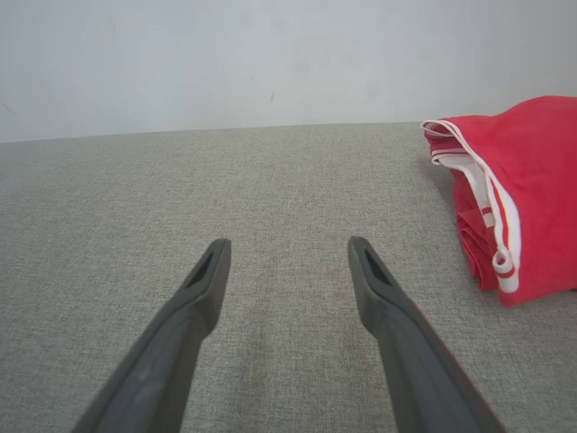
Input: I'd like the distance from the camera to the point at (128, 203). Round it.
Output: I'd say 0.26 m.
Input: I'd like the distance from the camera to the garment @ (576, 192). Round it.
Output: I'd say 0.15 m.
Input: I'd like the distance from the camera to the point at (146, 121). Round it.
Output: I'd say 0.61 m.
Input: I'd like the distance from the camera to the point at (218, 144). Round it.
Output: I'd say 0.35 m.
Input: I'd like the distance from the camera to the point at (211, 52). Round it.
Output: I'd say 0.53 m.
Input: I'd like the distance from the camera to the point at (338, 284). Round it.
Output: I'd say 0.17 m.
